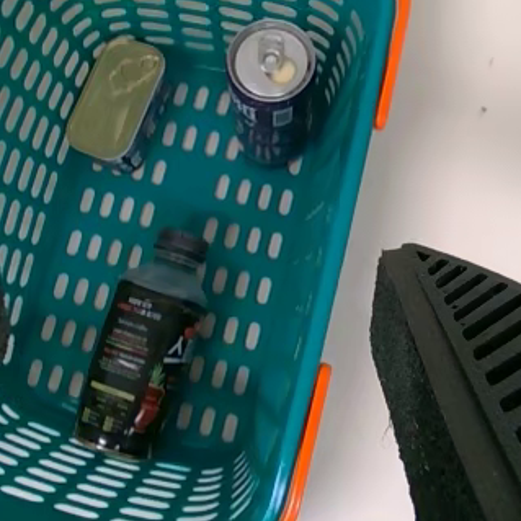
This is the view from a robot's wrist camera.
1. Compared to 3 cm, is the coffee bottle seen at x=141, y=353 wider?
Yes
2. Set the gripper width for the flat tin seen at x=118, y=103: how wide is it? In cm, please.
5.8
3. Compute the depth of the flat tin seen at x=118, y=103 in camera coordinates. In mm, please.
503
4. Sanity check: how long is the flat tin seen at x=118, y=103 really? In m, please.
0.101
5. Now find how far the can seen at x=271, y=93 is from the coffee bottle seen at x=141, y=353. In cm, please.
19.9
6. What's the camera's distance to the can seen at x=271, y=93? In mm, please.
385
